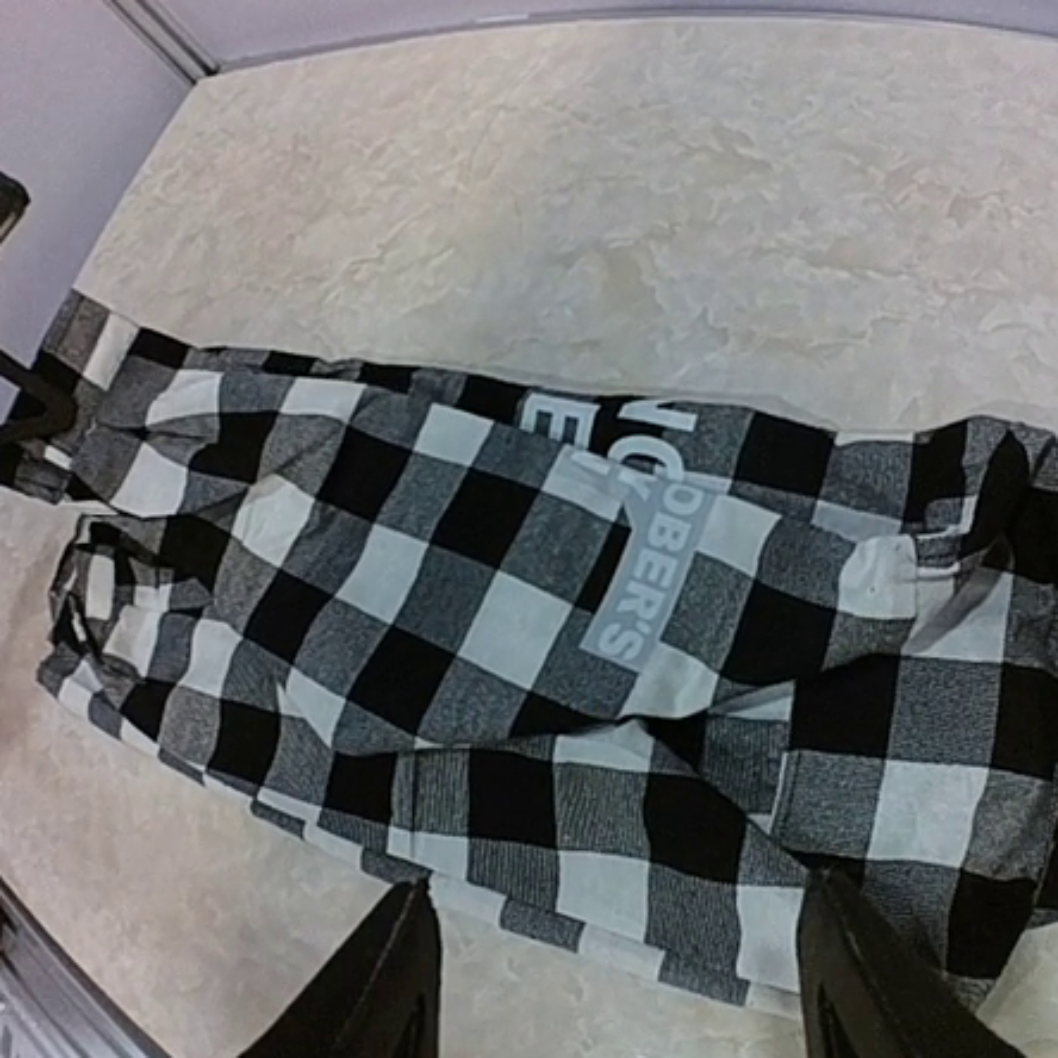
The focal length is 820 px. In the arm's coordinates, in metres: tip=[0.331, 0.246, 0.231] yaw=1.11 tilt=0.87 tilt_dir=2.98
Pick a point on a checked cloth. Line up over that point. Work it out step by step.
Checked cloth: pixel (608, 666)
Spot straight below the gripper: (810, 840)
Gap right in the picture ≈ -0.070 m
Gap up in the picture ≈ 0.070 m
Picture right, in the arm's axes = (cos(yaw), sin(yaw)) = (cos(1.11), sin(1.11)) = (0.445, 0.896)
Picture up, in the arm's axes = (-sin(yaw), cos(yaw)) = (-0.896, 0.445)
Move = gap right · picture right + gap up · picture up = -0.070 · (0.445, 0.896) + 0.070 · (-0.896, 0.445) = (-0.094, -0.032) m
New position = tip + move = (0.331, 0.246) + (-0.094, -0.032) = (0.237, 0.214) m
Distance to move = √((-0.094)² + (-0.032)²) = 0.099 m
Lined up to begin with (within 0.02 m)? 0.099 ≥ 0.02, so no
